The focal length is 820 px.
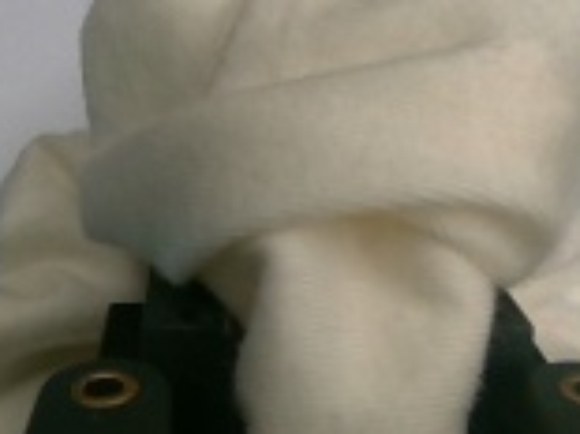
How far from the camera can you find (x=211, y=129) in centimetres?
7.9

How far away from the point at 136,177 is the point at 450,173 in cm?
3.2

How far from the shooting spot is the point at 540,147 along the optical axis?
7.9cm

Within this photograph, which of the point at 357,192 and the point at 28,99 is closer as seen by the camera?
the point at 357,192

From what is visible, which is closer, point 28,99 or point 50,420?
point 50,420

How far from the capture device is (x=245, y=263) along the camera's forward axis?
7.9cm

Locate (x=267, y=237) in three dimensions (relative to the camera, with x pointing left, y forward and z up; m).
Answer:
(0.002, 0.077, -0.002)

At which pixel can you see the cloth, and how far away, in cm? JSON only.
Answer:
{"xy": [353, 170], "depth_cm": 7.5}

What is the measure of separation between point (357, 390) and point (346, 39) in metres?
0.035

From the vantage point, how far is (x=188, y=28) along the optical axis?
0.089 meters

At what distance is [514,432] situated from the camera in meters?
0.075

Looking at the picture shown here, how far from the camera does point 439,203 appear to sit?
0.248 feet

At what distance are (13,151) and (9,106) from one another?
2.0 centimetres

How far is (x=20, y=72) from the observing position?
297mm

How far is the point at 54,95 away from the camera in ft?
0.966

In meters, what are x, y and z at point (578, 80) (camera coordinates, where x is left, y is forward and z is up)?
(-0.029, 0.084, 0.014)

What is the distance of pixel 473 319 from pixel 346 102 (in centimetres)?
2.3
